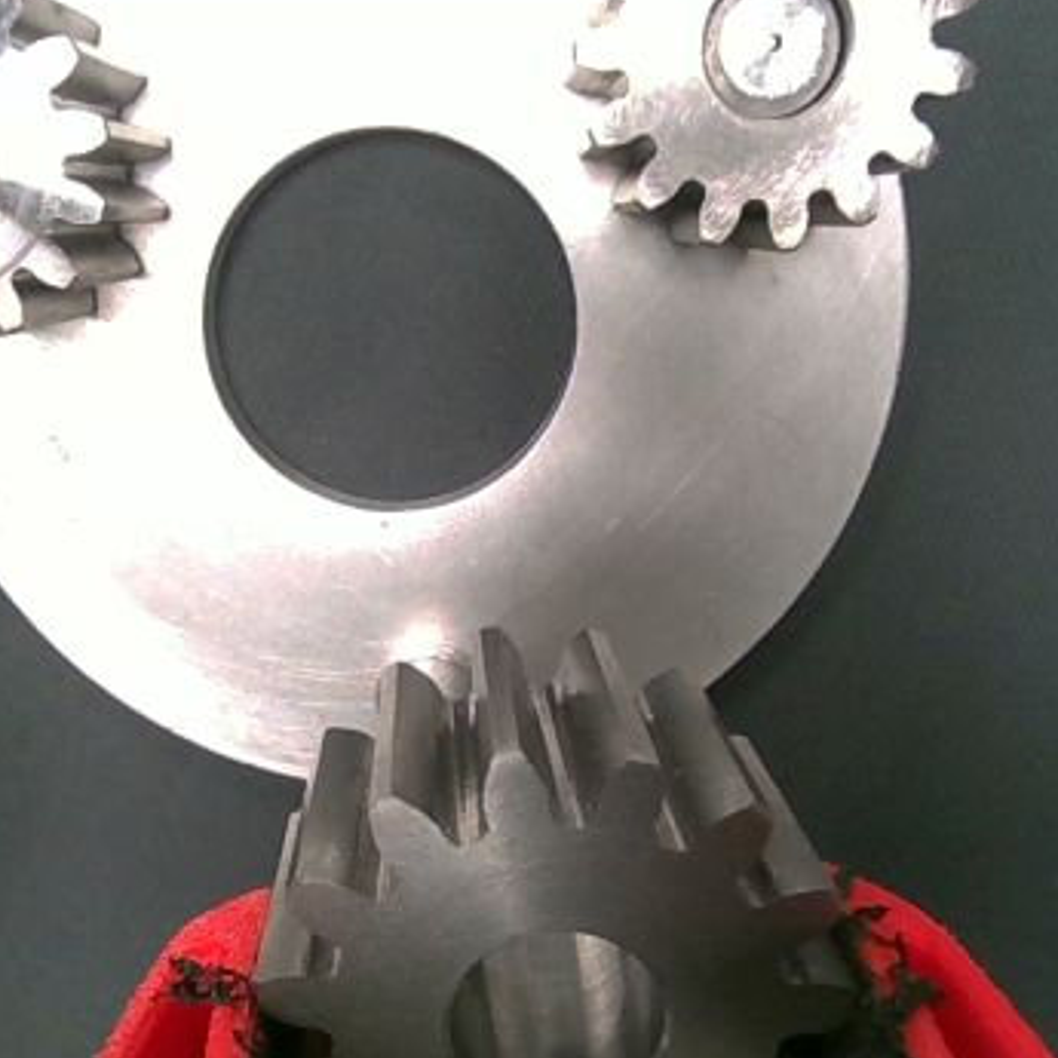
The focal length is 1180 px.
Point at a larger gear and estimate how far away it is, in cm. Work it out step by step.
Location: (535, 900)
Edges: (276, 885), (847, 1004)
Apparent size = sqrt((847 - 276)**2 + (1004 - 885)**2) = 583 px
Actual size ~ 3.9 cm
Depth = focal length * actual size / apparent size = 1180 * 3.9 / 583 = 7.9 cm
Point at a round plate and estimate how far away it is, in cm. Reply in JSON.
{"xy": [234, 599], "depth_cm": 17.3}
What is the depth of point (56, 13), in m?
0.13
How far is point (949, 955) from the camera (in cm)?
7.8
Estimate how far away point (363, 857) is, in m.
0.08
